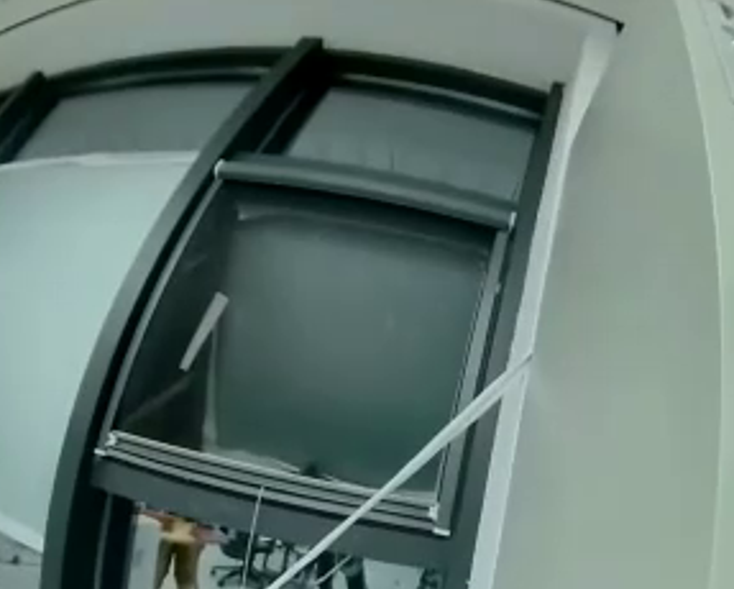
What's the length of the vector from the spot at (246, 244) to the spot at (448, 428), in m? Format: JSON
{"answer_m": 0.963}
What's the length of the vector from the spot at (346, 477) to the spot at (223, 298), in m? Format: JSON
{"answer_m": 0.632}
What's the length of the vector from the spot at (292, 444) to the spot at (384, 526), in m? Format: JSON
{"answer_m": 0.439}
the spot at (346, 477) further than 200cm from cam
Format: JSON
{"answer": false}
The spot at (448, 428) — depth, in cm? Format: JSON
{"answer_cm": 48.7}
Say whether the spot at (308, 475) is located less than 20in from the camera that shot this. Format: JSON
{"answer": false}
